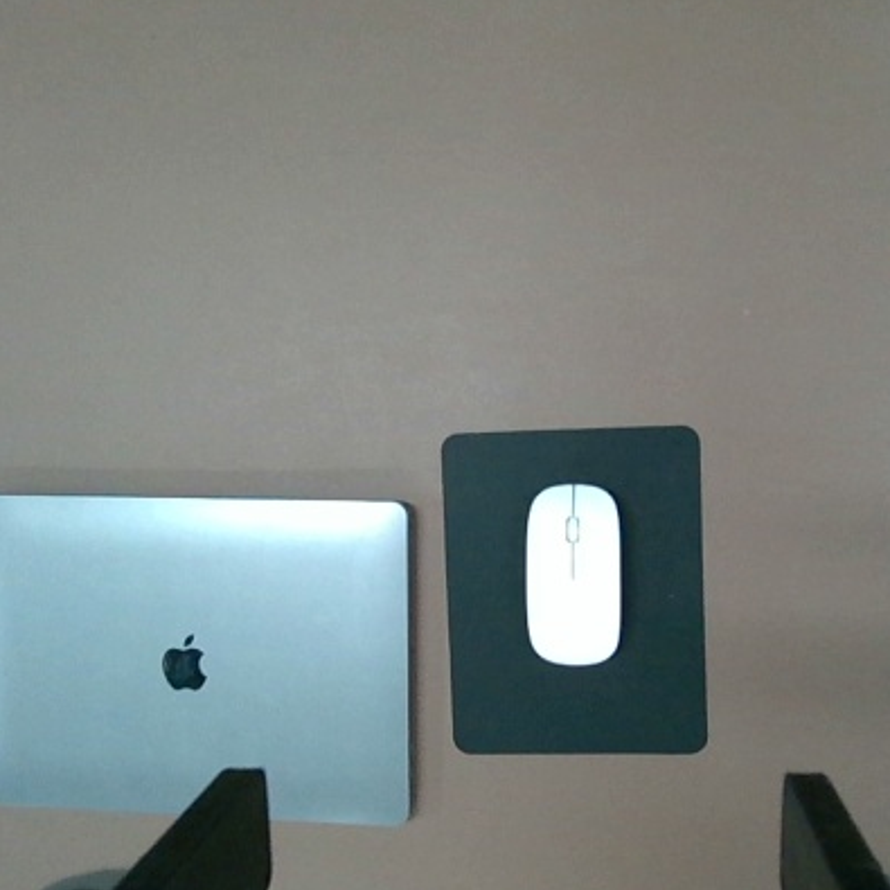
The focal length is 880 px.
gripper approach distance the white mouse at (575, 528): 0.38m
